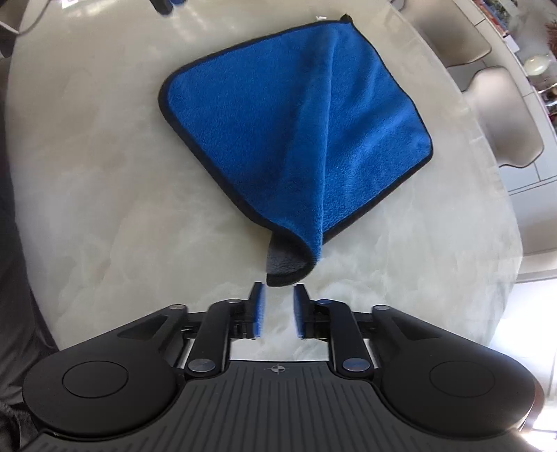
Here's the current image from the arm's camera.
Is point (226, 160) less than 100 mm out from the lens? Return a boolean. false
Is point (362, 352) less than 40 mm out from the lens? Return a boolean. false
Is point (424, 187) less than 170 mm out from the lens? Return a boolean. false
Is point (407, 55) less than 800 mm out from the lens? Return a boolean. true
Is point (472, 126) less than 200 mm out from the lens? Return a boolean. false
